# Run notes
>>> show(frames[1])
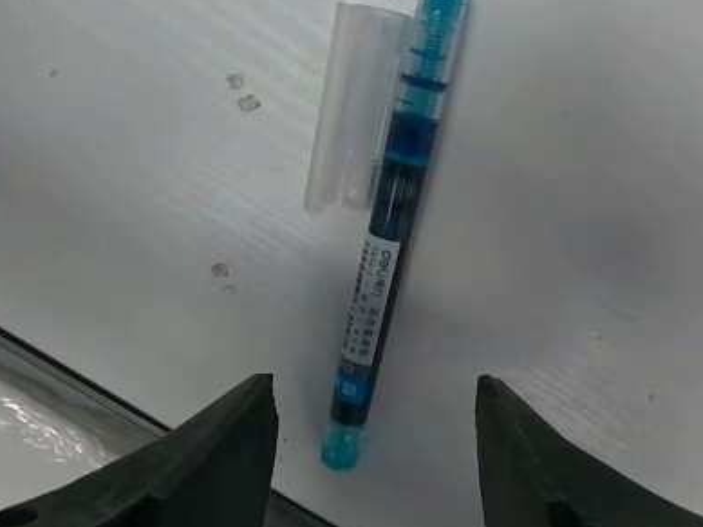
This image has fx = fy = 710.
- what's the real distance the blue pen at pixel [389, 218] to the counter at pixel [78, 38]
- 3.0 inches
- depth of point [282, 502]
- 7.3 inches
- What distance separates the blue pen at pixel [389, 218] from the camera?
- 5.9 inches
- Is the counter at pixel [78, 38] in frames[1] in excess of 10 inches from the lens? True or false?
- false
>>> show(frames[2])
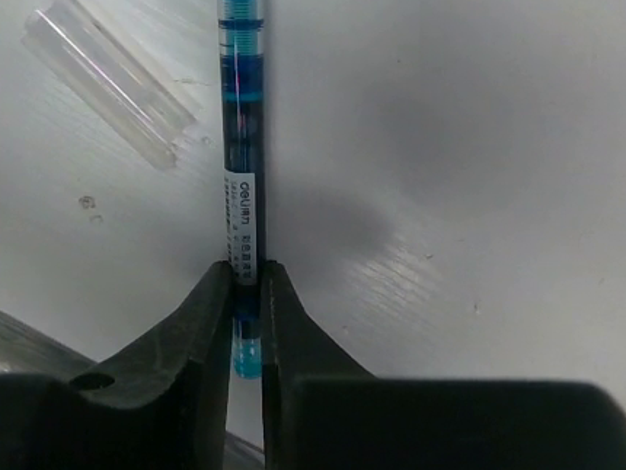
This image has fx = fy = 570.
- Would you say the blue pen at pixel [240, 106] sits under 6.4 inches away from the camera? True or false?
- true
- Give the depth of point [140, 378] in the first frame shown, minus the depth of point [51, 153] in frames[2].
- 1.7 inches
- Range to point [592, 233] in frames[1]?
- 5.9 inches
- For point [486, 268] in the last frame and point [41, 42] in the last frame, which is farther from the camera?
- point [486, 268] in the last frame
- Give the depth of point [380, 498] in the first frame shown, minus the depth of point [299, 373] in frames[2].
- 3.9 inches
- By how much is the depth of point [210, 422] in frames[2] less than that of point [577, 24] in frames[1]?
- 1.4 inches
